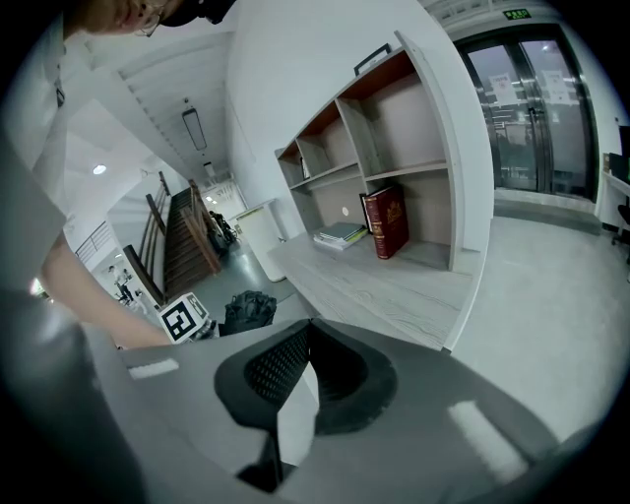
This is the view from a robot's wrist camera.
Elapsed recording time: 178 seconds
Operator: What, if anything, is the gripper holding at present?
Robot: Nothing; it is empty
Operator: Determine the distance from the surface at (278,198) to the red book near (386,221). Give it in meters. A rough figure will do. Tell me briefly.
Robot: They're about 1.5 meters apart.
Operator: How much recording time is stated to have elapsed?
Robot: The stated elapsed recording time is 178 seconds.
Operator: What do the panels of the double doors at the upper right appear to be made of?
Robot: Glass, in dark frames
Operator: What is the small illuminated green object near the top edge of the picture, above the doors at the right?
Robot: It is an illuminated exit sign.
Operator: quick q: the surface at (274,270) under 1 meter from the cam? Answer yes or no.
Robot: no
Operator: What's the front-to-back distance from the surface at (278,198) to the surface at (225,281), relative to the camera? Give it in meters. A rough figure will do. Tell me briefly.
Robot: Estimated 0.4 meters.
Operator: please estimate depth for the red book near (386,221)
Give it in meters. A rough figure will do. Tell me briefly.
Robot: 0.4 meters, roughly.
